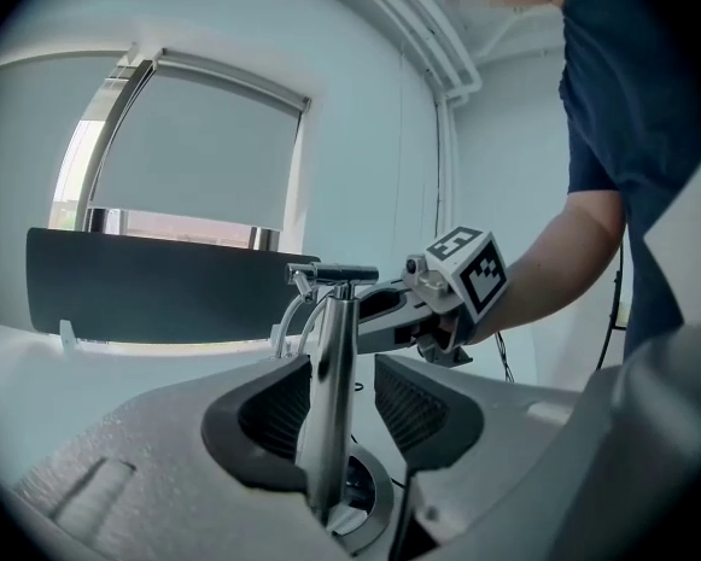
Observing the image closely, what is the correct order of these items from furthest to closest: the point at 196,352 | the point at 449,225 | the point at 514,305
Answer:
the point at 449,225, the point at 196,352, the point at 514,305

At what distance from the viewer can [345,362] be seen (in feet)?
0.348

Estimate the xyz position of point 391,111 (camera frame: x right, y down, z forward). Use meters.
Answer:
(0.247, -1.009, 0.821)

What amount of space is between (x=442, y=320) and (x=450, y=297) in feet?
0.101

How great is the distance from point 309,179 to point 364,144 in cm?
38.6

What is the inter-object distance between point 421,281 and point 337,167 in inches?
26.60

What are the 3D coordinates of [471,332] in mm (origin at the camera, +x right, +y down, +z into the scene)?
(123, 55, 164)

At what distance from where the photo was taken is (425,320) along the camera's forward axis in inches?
6.32

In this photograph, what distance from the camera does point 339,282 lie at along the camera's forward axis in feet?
0.366

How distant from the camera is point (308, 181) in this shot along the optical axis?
59.2 cm

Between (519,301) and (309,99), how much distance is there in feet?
3.495

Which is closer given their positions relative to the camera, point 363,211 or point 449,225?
point 363,211

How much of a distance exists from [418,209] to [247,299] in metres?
1.082

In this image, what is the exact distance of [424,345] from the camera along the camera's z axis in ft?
0.634

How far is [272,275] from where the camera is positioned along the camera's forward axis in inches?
17.68

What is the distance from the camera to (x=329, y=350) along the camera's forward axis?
10.5cm

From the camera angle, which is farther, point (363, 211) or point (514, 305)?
point (363, 211)

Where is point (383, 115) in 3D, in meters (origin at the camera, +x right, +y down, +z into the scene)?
(0.183, -0.921, 0.781)

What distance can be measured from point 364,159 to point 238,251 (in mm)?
700

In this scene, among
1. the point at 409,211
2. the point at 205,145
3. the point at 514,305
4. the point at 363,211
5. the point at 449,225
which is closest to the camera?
the point at 514,305

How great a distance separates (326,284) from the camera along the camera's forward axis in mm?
110

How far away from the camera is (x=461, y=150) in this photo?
1271mm

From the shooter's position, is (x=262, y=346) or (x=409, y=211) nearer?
(x=262, y=346)
